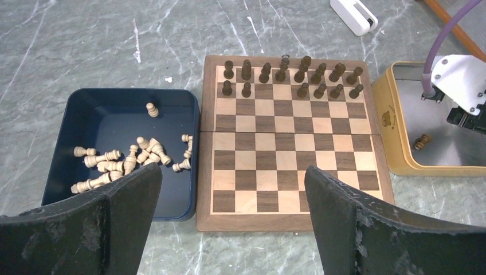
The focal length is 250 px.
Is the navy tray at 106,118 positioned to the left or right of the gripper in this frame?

From what I can see, left.

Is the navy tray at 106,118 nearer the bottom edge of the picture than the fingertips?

No.

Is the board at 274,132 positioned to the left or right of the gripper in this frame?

From what I can see, right.

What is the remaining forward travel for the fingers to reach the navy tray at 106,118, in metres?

About 0.196 metres, forward only.

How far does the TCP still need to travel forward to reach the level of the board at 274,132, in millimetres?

Roughly 172 millimetres ahead of the tips.

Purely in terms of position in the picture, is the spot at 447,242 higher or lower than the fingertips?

The spot at 447,242 is lower in the picture.

